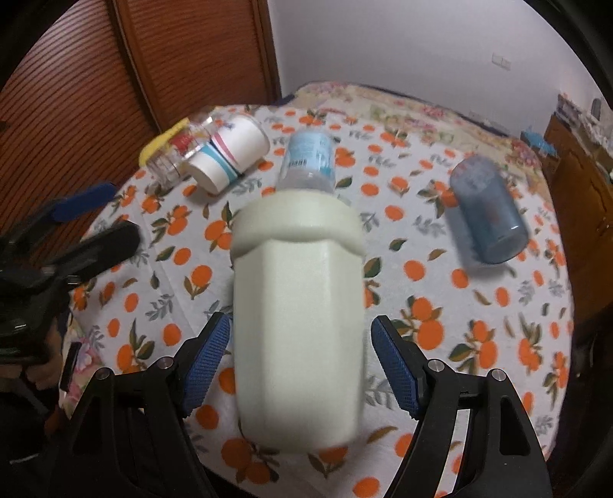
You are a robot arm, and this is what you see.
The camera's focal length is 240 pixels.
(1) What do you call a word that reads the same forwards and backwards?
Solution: A palindrome
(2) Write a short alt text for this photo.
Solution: A robot gripper reaches toward a pale green container on a table with a fruit-patterned cloth.
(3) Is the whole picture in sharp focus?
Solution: No, parts of it look soft or blurry, such as the dark gripper part at the left edge.
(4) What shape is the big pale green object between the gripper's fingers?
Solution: It is a tall, faceted column with a rounded bottom and a wider, rounded cap at the top.
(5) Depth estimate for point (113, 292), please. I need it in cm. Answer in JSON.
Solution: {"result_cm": 20.3}
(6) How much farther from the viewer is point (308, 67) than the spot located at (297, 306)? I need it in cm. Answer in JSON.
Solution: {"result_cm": 159.3}
